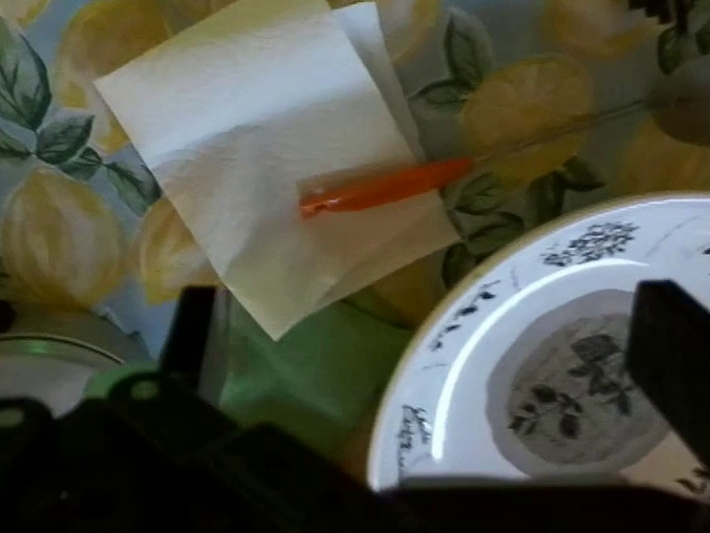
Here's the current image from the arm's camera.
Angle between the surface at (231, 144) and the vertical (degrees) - 89 deg
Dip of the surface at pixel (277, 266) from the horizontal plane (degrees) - 26 deg
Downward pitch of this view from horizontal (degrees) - 62 deg
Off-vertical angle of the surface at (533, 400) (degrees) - 88 deg
